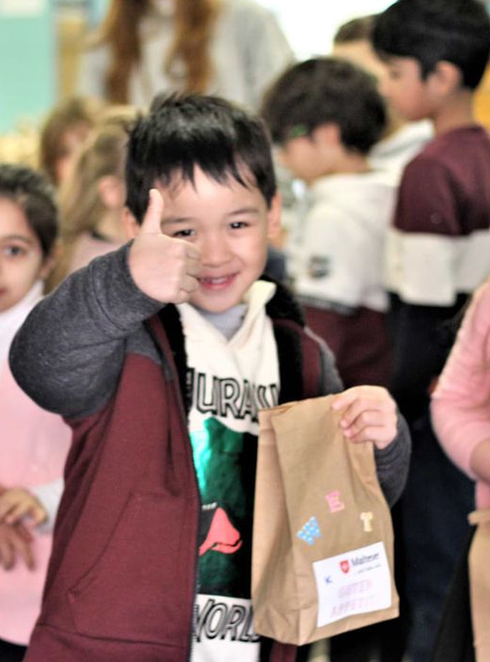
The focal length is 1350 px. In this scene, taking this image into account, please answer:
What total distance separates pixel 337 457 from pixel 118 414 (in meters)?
0.27

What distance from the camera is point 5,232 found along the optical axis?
2264 millimetres

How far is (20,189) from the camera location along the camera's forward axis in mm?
2304

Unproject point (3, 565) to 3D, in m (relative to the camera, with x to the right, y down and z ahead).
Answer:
(-0.37, 0.36, 2.08)

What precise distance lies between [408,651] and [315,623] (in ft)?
6.48

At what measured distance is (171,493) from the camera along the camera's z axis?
1.63m

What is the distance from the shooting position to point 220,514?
5.53 ft

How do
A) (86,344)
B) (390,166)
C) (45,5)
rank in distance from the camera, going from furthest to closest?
(45,5), (390,166), (86,344)

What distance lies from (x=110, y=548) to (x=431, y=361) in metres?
1.24

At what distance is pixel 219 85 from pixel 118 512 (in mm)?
2139

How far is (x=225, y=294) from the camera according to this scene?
69.1 inches

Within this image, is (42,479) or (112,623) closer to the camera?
(112,623)

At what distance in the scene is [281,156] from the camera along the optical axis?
10.6 ft

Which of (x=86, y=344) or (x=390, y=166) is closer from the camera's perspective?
(x=86, y=344)

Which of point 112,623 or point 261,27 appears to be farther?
point 261,27

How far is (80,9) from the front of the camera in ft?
24.5

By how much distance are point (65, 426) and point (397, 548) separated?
115 cm

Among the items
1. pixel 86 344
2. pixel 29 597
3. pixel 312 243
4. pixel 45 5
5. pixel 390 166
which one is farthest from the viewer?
pixel 45 5

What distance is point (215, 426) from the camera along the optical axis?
169 cm

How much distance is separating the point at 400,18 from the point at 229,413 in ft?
4.69

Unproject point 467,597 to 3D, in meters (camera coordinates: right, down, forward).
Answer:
(0.33, 0.39, 1.99)

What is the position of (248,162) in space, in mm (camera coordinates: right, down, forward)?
(5, -217, 1749)

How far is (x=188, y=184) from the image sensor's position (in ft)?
5.62
